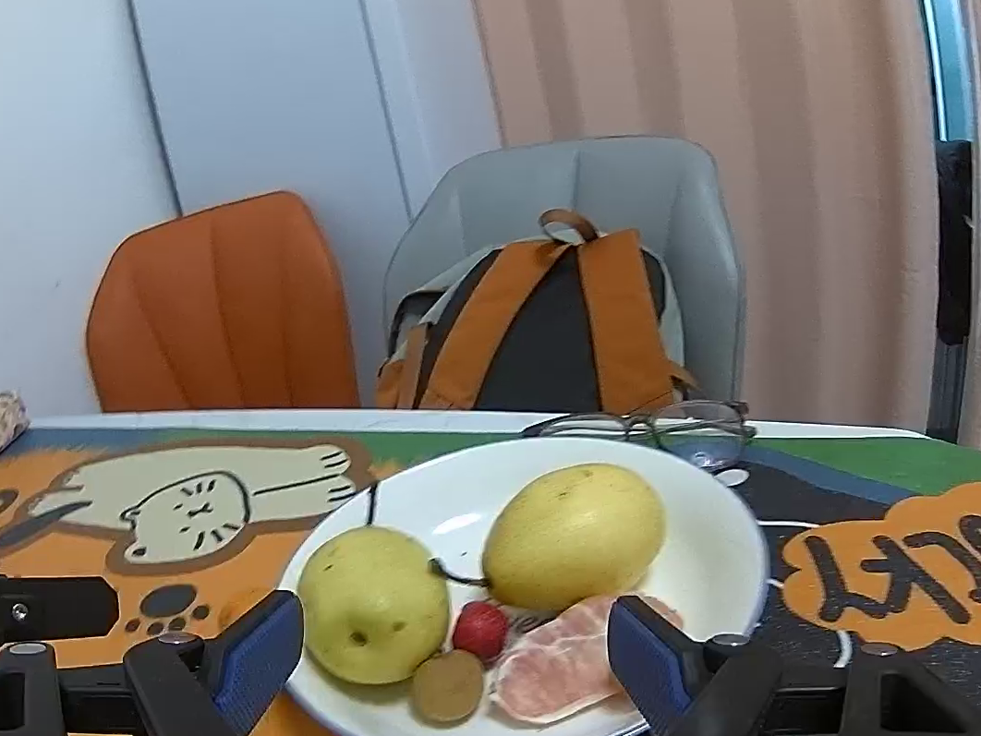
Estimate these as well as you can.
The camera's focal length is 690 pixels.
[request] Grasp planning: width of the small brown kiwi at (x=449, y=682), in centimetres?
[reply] 2.7 cm.
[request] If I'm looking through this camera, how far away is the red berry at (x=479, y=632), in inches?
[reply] 10.2 in.
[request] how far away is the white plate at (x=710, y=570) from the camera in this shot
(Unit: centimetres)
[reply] 26.7 cm.
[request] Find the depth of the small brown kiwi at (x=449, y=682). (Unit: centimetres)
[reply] 24.2 cm.
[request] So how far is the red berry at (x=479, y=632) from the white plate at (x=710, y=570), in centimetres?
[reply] 9.8 cm.
